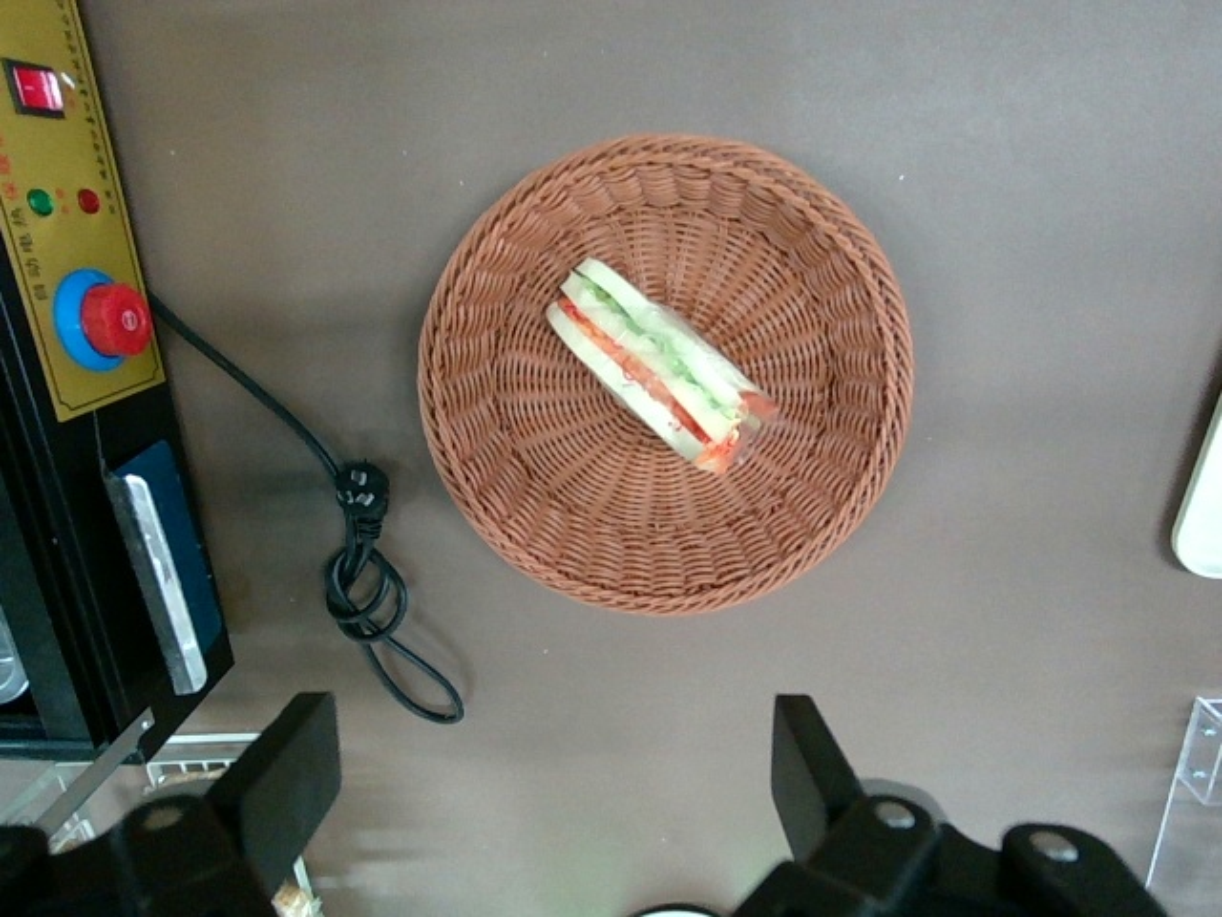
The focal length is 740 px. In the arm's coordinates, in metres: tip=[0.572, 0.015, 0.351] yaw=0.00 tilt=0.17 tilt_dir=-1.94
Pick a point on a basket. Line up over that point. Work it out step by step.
Basket: pixel (718, 228)
Spot straight below the gripper: (626, 378)
Error right in the image ~ 0.057 m
Error up in the image ~ 0.095 m
Image right, in the arm's axes = (cos(yaw), sin(yaw)) = (cos(0.00), sin(0.00)) = (1.000, 0.000)
Image up, in the arm's axes = (-sin(yaw), cos(yaw)) = (0.000, 1.000)
Move = error right * image right + error up * image up = 0.057 * (1.000, 0.000) + 0.095 * (0.000, 1.000) = (0.057, 0.095) m
New position = tip + move = (0.572, 0.015) + (0.057, 0.095) = (0.629, 0.110) m
Length of the move = sqrt(0.057**2 + 0.095**2) = 0.111 m
Lined up before moving (within 0.02 m)? 0.111 >= 0.02, so no
